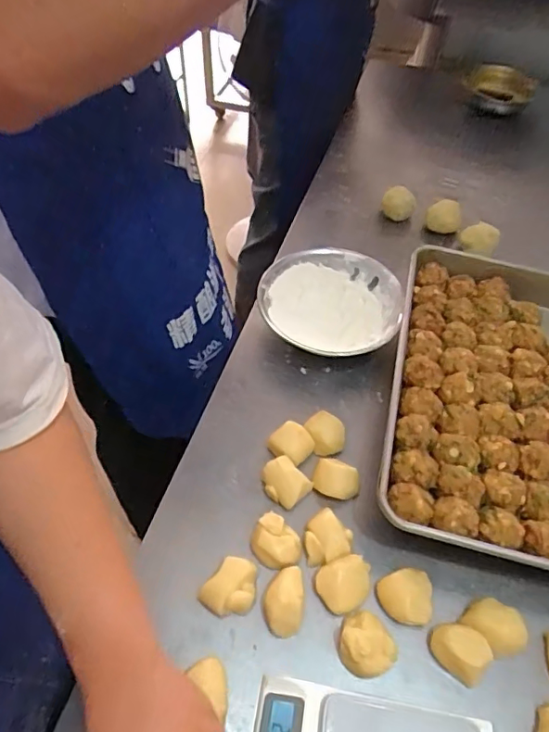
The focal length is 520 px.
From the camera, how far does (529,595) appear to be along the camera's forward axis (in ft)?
1.673

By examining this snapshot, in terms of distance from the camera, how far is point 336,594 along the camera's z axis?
47.8cm

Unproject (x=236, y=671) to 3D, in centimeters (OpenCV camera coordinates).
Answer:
(-3.5, 27.6, 46.7)

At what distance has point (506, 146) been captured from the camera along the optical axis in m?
1.081

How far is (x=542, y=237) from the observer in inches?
43.43

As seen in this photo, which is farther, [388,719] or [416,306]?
[416,306]

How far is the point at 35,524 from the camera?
35.1 cm

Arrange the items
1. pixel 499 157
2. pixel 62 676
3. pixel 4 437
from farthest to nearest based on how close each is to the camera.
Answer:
pixel 499 157
pixel 62 676
pixel 4 437

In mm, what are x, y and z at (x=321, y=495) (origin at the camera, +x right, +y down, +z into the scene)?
(51, 140, 562)

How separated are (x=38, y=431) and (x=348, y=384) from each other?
1.319 ft

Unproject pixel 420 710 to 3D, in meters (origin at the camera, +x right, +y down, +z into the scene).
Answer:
(0.118, 0.279, 0.419)

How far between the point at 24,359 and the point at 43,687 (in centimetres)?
28.6

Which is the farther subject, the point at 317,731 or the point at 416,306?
the point at 416,306

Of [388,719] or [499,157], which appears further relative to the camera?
[499,157]

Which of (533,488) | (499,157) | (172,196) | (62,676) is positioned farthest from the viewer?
(499,157)

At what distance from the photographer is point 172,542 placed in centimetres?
52.4

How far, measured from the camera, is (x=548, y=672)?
0.467 meters

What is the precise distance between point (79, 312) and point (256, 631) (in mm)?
417

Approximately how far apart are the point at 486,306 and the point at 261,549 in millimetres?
416

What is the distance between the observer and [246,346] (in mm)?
694

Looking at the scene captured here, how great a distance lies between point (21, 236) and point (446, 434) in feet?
1.703

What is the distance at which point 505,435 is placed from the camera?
1.836 feet

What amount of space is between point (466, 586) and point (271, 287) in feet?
1.371
